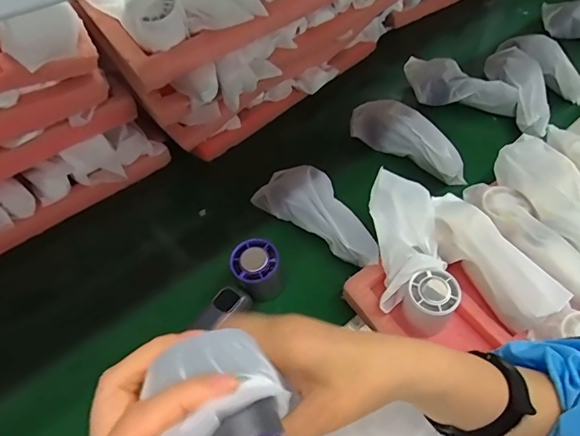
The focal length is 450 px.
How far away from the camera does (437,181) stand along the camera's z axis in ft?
2.15

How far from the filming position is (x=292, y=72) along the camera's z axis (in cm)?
73.3

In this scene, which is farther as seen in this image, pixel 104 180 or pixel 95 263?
pixel 95 263

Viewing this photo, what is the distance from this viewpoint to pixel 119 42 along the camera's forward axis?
0.51 m

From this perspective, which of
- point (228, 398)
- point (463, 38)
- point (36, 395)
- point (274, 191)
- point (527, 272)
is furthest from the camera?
point (463, 38)

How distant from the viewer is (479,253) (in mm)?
459

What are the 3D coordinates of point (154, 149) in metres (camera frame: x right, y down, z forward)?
(-0.181, -0.092, 0.644)

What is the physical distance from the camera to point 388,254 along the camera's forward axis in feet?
1.58

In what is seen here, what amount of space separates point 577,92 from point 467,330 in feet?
1.69

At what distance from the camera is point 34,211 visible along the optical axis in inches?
22.97

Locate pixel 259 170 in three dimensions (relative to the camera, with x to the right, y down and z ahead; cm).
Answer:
(-5.3, -8.6, 85.1)

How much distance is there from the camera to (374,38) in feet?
2.76

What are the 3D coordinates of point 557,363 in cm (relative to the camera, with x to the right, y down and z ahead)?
(21.6, 11.8, 34.3)

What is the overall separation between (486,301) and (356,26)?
478 mm

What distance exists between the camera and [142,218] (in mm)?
756

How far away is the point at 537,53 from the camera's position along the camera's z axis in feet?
2.49

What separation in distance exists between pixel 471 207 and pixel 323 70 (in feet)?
1.21

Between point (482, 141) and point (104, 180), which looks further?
point (482, 141)

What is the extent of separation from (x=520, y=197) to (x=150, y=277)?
0.57 m

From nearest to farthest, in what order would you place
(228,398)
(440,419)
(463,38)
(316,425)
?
(228,398) < (316,425) < (440,419) < (463,38)

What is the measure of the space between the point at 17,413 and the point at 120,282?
8.65 inches

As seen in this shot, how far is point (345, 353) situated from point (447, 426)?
0.12m

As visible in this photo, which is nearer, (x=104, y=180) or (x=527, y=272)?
(x=527, y=272)
